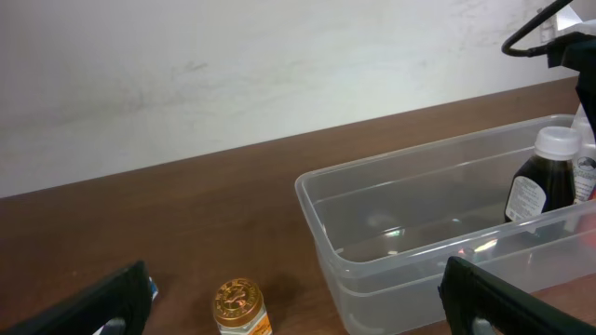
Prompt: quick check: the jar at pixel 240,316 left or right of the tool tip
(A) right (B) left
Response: B

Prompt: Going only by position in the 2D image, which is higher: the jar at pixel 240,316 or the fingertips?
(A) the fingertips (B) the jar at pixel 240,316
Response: A

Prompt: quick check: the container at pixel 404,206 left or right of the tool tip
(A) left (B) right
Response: B

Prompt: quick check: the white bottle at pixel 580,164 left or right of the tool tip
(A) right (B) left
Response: A

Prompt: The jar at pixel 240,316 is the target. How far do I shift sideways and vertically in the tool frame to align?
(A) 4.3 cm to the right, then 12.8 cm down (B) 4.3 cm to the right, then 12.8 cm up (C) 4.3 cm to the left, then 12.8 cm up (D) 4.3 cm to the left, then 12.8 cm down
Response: D

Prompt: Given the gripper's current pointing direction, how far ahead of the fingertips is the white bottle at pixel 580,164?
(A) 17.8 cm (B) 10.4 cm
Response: A

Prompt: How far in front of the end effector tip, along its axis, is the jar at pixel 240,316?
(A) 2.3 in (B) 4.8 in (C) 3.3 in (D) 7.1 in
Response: C

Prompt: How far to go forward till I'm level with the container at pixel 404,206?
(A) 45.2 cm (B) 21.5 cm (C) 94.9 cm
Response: B

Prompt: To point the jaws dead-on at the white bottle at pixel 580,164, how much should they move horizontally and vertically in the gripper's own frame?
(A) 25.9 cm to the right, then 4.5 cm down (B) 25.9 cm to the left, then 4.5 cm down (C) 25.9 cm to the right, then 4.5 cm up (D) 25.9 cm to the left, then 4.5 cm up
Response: A

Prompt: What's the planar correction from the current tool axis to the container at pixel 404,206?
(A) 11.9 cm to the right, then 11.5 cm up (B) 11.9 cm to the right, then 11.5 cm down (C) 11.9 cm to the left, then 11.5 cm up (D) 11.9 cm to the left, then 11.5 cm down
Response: B

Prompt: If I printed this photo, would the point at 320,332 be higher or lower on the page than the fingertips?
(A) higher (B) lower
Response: B

